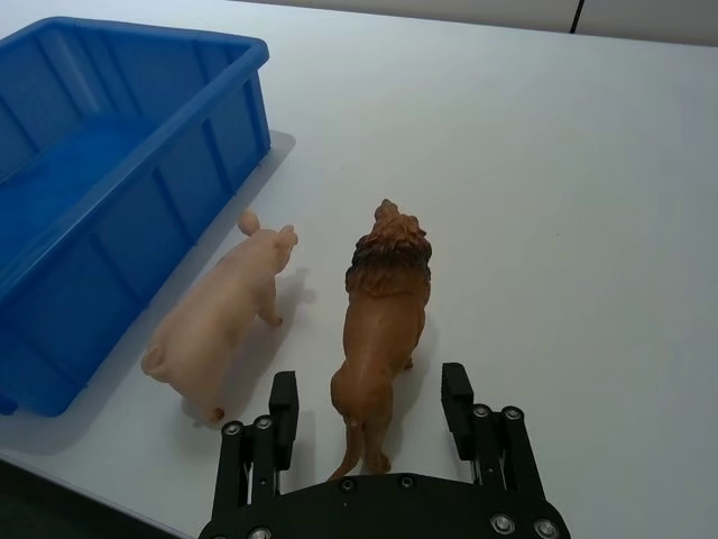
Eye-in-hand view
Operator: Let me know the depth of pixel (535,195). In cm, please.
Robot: 27.6 cm.
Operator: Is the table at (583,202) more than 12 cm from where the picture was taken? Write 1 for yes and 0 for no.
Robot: 1
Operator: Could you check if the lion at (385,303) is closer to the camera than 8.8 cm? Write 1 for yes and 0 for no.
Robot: 0
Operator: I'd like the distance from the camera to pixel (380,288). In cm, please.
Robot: 16.1 cm.
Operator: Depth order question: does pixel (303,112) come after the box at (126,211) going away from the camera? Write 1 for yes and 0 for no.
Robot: 1
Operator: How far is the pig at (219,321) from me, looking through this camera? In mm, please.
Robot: 172 mm.
